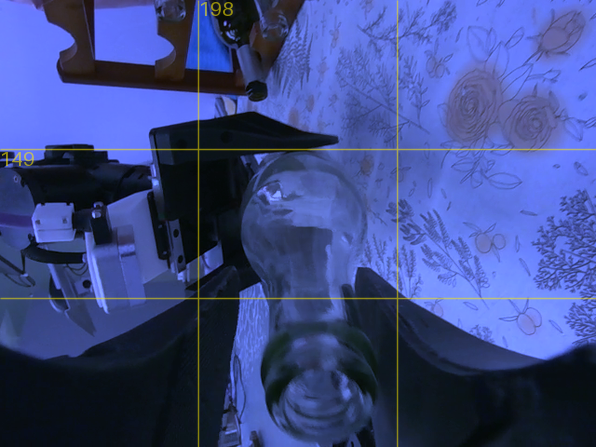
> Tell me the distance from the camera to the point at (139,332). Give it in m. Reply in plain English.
Looking through the camera, the point at (139,332) is about 0.087 m away.
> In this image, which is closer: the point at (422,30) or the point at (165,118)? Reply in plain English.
Comparing how far the point at (422,30) and the point at (165,118) are from the camera, the nearer is the point at (422,30).
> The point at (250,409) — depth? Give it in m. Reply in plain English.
The point at (250,409) sits 0.758 m from the camera.
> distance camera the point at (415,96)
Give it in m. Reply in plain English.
In this image, the depth of the point at (415,96) is roughly 0.275 m.
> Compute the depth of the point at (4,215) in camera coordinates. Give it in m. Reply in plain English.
Along the camera's viewing axis, the point at (4,215) is 0.260 m out.
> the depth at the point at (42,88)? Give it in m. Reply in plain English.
The distance from the camera to the point at (42,88) is 0.833 m.
